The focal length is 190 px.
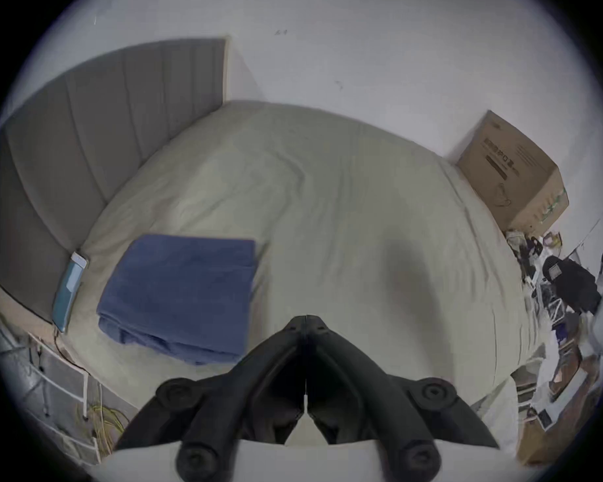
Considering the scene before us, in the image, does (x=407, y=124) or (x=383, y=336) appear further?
(x=407, y=124)

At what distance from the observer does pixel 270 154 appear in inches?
18.38

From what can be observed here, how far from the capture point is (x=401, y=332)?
0.249 m

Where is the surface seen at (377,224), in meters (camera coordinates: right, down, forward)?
(0.163, -0.035, 0.378)

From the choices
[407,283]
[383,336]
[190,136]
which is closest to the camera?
[383,336]

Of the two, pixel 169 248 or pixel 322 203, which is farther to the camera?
pixel 322 203

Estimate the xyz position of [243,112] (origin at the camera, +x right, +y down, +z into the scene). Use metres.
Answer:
(-0.256, -0.558, 0.665)

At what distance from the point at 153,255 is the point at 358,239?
14.42 inches

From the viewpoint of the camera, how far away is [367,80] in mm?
662

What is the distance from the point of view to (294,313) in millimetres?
245

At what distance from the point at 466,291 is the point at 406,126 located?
37.31 inches

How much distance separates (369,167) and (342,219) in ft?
0.917

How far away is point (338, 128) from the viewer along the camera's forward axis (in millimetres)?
691

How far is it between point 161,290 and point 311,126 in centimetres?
71.7

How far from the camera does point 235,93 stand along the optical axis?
762 mm

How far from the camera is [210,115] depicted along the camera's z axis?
2.068 ft

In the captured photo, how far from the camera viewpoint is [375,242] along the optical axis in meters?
0.347

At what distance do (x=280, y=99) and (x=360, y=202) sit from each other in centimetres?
80.3

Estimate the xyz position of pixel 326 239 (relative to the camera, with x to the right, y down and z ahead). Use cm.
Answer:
(4.5, -0.3, 33.0)

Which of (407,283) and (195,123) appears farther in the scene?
(195,123)

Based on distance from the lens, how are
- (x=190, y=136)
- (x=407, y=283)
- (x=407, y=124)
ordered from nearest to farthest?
(x=407, y=283) < (x=190, y=136) < (x=407, y=124)

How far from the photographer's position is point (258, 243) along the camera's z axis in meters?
0.300

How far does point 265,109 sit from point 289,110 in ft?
0.362
